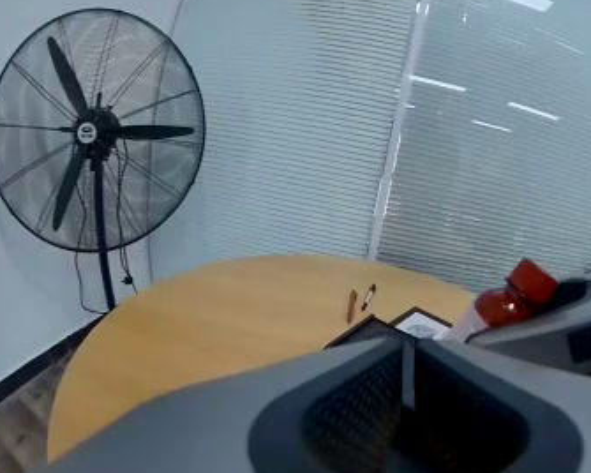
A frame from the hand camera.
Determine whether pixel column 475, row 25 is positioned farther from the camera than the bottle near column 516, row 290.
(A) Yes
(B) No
A

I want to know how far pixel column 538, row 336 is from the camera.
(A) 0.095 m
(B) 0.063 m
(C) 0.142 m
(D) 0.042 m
A

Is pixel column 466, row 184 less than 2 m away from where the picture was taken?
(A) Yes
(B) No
A

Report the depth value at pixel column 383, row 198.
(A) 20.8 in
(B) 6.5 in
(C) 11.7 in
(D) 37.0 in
D

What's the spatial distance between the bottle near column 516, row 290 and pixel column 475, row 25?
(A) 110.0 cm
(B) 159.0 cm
A

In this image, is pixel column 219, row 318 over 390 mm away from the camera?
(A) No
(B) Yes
B

